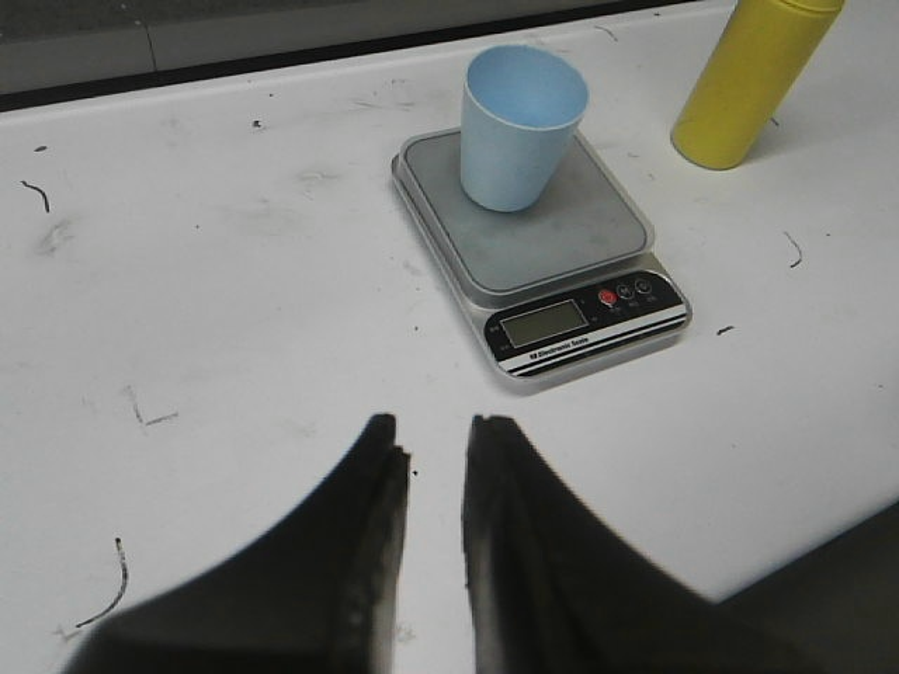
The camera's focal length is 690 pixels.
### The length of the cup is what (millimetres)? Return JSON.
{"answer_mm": 100}

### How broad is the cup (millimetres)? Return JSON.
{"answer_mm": 67}

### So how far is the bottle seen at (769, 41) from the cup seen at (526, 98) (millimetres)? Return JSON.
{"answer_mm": 179}

